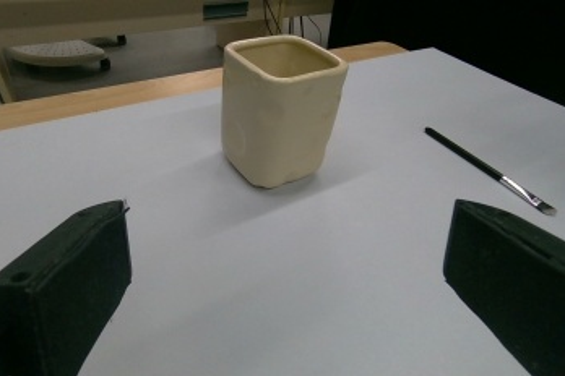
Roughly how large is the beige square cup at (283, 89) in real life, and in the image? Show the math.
True size ≈ 13.1 cm
Opposite edges: (282, 184), (285, 36)
Size in pixels = sqrt((285 - 282)^2 + (184 - 36)^2) = 148 px
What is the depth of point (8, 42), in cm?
118.8
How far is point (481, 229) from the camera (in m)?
0.080
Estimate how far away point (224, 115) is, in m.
0.312
